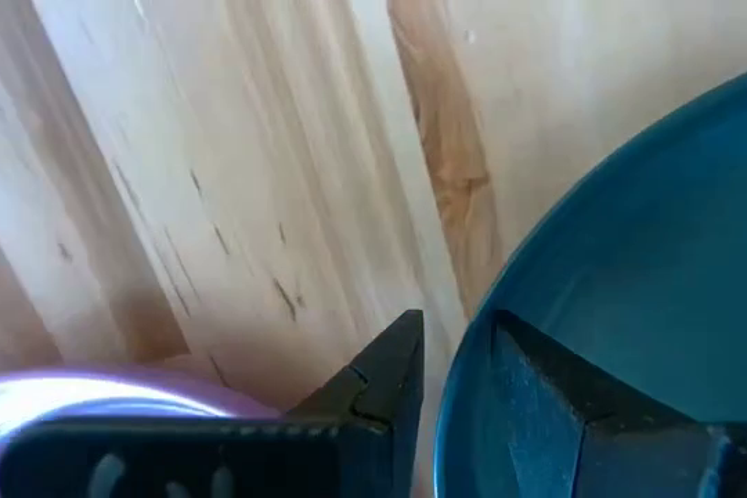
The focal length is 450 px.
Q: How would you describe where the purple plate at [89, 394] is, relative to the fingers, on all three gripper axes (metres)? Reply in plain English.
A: The fingertips need to go 0.106 m to the left, 0.027 m down and 0.010 m forward.
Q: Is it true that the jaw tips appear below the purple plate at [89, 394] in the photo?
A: No.
